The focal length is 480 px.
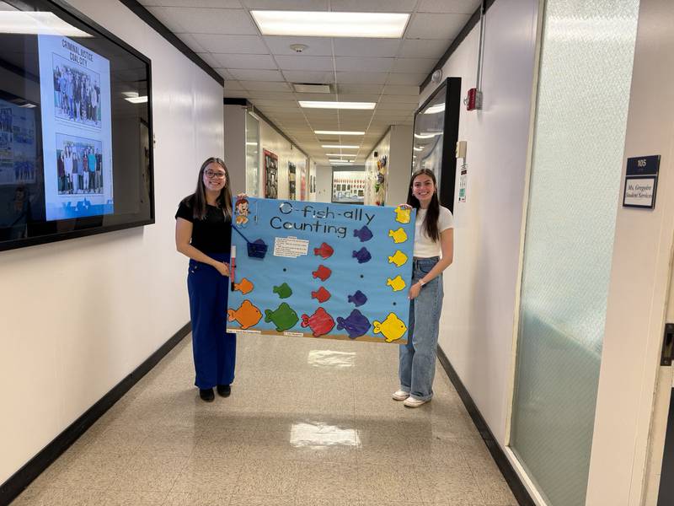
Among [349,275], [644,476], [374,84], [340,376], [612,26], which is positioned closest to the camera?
[644,476]

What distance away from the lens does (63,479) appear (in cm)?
224

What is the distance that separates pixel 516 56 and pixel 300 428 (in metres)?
2.34

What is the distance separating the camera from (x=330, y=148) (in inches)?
554

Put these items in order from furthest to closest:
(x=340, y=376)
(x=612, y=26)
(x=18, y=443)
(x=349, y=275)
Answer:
1. (x=340, y=376)
2. (x=349, y=275)
3. (x=18, y=443)
4. (x=612, y=26)

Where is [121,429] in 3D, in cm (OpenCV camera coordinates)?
(-121, 99, 271)

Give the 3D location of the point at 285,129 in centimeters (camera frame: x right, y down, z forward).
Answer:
(-109, -260, 1012)

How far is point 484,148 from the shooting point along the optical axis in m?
2.97

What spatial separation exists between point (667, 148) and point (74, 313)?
2.69 m

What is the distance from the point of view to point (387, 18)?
3711 mm

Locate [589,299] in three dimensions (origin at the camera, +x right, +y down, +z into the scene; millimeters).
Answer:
(872, 162, 1662)

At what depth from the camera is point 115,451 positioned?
98.1 inches

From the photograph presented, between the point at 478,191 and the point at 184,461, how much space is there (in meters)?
2.31

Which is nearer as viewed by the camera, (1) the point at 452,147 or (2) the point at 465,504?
(2) the point at 465,504

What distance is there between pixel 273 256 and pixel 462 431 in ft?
4.96

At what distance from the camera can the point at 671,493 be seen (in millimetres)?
1271

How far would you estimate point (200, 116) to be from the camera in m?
4.86

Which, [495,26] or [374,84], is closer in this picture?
[495,26]

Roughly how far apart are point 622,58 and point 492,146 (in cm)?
129

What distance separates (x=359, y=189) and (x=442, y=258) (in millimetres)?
19368

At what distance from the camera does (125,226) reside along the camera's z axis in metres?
3.02

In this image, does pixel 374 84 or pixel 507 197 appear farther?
pixel 374 84

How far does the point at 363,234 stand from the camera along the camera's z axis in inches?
110
